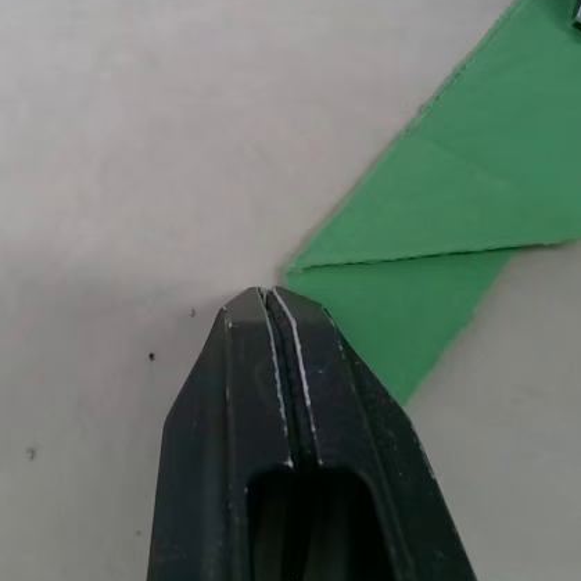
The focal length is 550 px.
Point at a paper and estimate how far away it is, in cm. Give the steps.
Position in the image: (537, 142)
Opposite edges: (424, 107), (576, 239)
Apparent size = sqrt((576 - 424)^2 + (239 - 107)^2) = 201 px
Physical size ≈ 4.2 cm
Depth = focal length * physical size / apparent size = 550 * 4.2 / 201 = 11.5 cm
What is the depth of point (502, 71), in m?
0.12
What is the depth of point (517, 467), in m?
0.10
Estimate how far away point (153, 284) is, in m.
0.11
